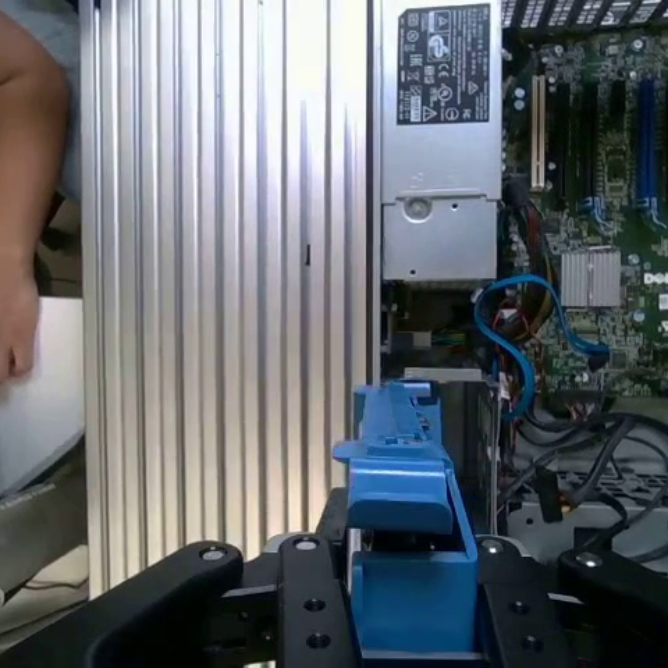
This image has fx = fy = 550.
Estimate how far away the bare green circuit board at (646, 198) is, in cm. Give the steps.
Real size: about 27.8 cm
Edge pixels: (646, 35), (646, 395)
Apparent size = 395 - 35 = 360 px
Depth = focal length * real size / apparent size = 550 * 27.8 / 360 = 42.5 cm
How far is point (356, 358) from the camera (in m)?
0.47
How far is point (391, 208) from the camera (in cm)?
30.7
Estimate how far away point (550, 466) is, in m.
0.45
